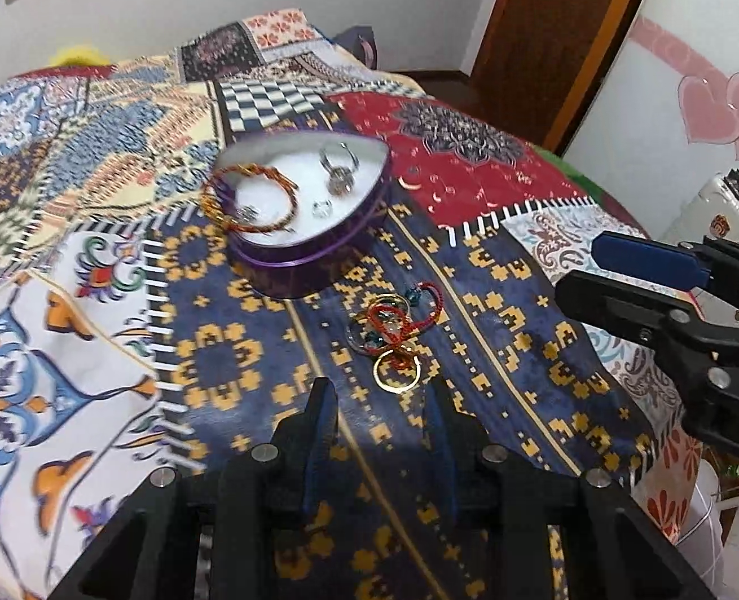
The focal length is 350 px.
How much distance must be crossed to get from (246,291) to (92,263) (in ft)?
0.31

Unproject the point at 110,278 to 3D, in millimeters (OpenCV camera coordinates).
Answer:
(-142, -12, 151)

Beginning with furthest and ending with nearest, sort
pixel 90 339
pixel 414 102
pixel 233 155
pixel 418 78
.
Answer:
pixel 418 78
pixel 414 102
pixel 233 155
pixel 90 339

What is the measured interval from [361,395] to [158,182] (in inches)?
7.64

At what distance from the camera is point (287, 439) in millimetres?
87

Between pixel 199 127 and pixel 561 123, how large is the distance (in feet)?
3.72

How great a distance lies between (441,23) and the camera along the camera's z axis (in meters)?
1.43

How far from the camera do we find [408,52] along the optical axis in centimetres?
152.6

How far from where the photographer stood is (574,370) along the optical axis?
14.2 centimetres

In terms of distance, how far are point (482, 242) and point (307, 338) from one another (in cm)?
10.5

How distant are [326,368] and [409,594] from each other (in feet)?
0.32

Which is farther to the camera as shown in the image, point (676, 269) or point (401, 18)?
point (401, 18)

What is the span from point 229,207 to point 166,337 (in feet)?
0.22

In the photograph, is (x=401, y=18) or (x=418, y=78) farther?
(x=418, y=78)

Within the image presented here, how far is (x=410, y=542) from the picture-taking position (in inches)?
3.92

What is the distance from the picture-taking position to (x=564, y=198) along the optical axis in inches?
8.71

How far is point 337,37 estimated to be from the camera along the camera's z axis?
1.13 meters

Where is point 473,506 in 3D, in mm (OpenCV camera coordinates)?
(23, 46, 64)

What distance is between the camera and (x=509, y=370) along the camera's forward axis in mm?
143

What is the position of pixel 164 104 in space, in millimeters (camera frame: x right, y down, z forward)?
(-185, -173, 233)

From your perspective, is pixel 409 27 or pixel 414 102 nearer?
pixel 414 102

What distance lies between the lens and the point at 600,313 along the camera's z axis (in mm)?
101

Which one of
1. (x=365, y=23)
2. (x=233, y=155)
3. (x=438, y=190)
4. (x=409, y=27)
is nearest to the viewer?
(x=233, y=155)
